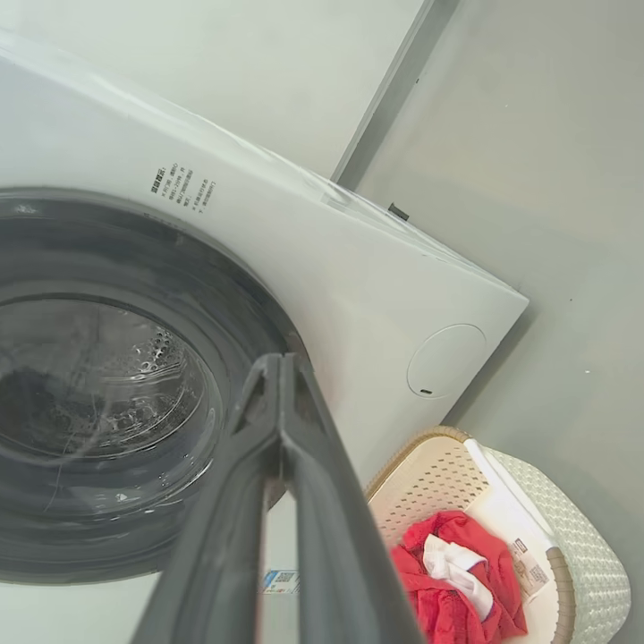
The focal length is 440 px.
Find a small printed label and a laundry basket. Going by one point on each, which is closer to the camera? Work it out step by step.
Small printed label: pixel (186, 189), depth ≈ 37.2 cm
Laundry basket: pixel (448, 475), depth ≈ 50.2 cm
Comparison: 37.2 < 50.2
Answer: small printed label
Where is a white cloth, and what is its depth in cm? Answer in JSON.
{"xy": [448, 560], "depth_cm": 46.7}
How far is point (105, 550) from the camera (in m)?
0.56
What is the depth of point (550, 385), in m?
0.52
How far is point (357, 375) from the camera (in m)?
0.52
